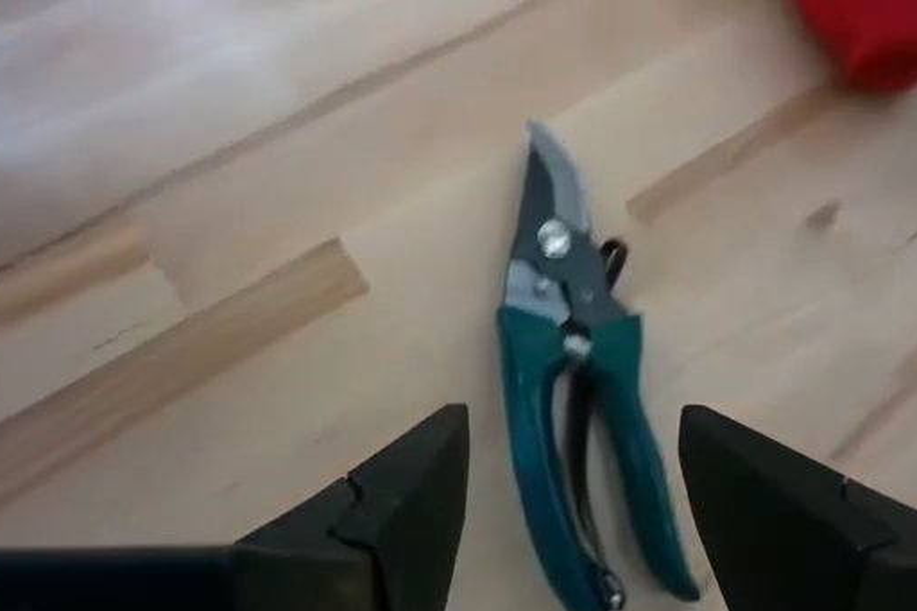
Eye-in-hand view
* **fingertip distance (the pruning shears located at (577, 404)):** 3.1 inches
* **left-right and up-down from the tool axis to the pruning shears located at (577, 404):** 0.3 inches right, then 1.3 inches down
